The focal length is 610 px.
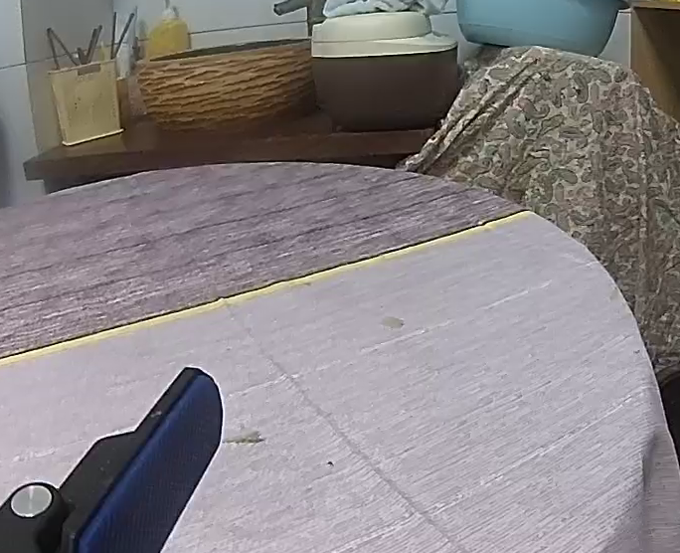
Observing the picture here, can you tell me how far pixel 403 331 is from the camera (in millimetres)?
400

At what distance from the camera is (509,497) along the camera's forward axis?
0.256 m

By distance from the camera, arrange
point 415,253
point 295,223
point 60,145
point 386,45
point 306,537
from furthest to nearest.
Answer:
point 60,145 > point 386,45 > point 295,223 > point 415,253 > point 306,537

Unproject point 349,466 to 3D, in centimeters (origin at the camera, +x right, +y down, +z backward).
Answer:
(0.2, 9.3, -28.9)

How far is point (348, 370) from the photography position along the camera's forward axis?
36.5 centimetres

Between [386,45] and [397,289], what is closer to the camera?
[397,289]

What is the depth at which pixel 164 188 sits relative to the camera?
748 mm

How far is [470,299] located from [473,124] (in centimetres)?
58.5

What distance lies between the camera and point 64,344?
0.419m

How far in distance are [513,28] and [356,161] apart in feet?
1.180

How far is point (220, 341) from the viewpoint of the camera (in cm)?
41.1

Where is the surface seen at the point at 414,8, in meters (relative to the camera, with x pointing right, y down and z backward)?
(0.116, -0.457, -0.974)

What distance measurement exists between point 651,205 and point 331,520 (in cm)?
91.1

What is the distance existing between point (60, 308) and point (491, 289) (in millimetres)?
346

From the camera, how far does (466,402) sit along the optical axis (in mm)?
325

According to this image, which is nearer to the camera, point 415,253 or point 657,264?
point 415,253

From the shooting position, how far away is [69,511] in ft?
0.247

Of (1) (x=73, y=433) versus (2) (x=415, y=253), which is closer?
(1) (x=73, y=433)

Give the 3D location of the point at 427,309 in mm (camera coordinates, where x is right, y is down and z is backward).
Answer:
(61, 23, -423)

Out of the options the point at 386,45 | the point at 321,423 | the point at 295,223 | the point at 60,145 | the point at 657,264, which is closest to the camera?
the point at 321,423

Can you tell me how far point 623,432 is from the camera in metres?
0.279

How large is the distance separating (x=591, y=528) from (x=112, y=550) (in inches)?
8.47

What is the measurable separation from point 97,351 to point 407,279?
23.8cm
